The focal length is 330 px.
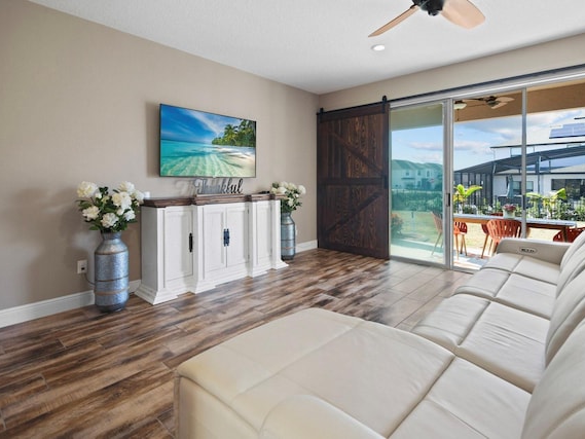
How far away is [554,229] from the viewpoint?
4773 millimetres

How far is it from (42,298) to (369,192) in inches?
171

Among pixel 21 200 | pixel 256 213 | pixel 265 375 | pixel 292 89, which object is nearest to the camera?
pixel 265 375

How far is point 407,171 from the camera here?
499 centimetres

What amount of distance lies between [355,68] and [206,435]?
4.56 meters

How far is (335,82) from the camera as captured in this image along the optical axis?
17.0ft

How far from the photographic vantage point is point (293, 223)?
509 centimetres

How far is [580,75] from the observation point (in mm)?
3650

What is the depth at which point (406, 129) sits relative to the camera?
495cm

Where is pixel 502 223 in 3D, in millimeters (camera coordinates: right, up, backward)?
(2915, -58, -4667)

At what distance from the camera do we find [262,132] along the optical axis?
488 centimetres

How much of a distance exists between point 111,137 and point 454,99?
426cm

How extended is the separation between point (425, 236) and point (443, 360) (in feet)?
12.8

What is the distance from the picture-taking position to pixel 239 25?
128 inches

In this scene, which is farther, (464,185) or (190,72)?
(464,185)

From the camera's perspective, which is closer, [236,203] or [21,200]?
[21,200]

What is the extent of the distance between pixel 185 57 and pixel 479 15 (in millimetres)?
3030

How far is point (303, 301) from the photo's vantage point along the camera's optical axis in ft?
10.8

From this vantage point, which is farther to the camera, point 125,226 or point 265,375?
point 125,226

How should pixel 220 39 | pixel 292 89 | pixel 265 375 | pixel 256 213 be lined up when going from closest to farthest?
pixel 265 375 < pixel 220 39 < pixel 256 213 < pixel 292 89

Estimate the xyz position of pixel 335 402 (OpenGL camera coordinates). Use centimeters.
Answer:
(13, -56, -101)

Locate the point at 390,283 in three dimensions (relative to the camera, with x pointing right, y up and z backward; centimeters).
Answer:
(115, -75, -393)

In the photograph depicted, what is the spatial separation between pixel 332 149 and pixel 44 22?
4066 millimetres
